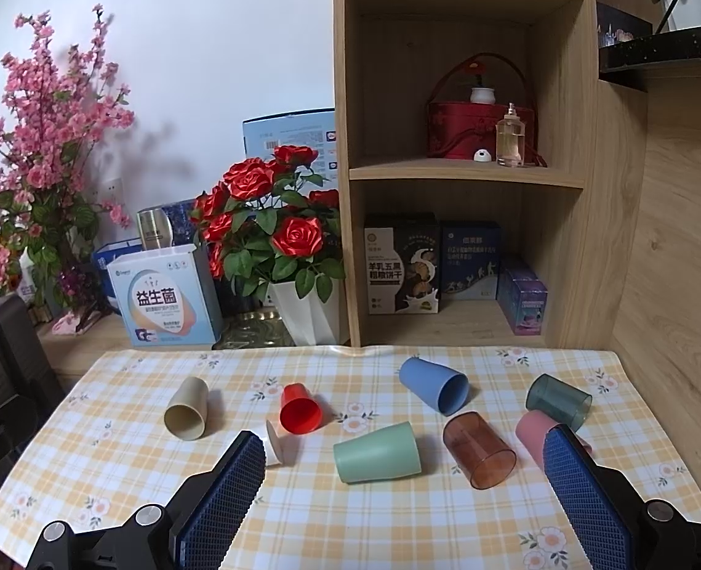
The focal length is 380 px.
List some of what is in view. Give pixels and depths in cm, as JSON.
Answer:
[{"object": "mint green cup", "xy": [378, 451], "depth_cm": 43.7}]

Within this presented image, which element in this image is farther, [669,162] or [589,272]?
[589,272]

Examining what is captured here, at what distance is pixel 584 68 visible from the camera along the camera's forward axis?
0.494m

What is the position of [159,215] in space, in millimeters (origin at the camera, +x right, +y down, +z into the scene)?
(-494, -189, 886)

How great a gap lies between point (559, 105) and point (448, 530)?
30.17 inches

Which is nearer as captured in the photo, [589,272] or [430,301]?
[589,272]

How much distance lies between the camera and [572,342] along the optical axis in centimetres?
68.1

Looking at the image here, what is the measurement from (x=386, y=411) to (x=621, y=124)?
2.134 ft

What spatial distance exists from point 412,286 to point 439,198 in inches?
9.63

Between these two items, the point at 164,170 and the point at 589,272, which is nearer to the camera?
the point at 589,272

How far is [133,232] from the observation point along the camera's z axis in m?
1.102

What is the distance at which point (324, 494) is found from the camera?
44.3 centimetres

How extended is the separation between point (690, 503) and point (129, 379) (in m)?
1.059

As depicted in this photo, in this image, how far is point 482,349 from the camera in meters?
0.725

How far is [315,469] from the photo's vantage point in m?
0.483

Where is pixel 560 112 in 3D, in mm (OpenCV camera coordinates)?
(399, -361, 621)

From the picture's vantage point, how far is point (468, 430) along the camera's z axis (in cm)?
44.9

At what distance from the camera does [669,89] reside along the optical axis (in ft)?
1.314
